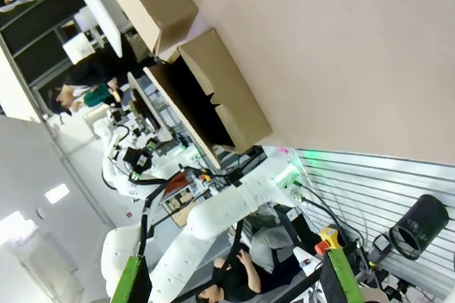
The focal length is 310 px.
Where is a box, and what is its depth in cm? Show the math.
Pixel: (203, 84)
Endpoints: (178, 48), (244, 151)
Size in the image = sqrt((244 - 178)**2 + (151 - 48)**2) = 122 px
Real size ~ 23.8 cm
Distance from the camera = focal length * real size / size in the image = 310 * 23.8 / 122 = 60.5 cm
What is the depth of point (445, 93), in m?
0.216
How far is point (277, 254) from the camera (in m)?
3.125
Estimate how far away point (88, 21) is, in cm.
408.5
